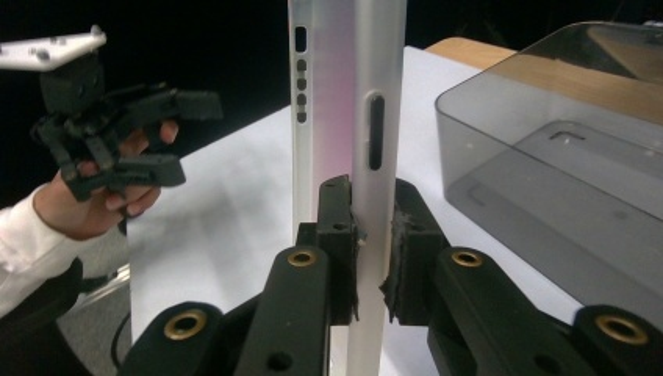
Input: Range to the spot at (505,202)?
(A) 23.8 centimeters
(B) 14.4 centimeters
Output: A
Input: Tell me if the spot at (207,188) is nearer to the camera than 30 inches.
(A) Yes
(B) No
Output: A
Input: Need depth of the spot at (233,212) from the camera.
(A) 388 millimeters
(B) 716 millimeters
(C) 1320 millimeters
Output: A
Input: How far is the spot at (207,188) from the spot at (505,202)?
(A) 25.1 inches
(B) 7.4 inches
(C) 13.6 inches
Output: C
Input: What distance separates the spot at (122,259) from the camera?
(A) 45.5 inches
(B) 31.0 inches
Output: A
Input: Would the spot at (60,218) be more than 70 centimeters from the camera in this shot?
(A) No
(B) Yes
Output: A
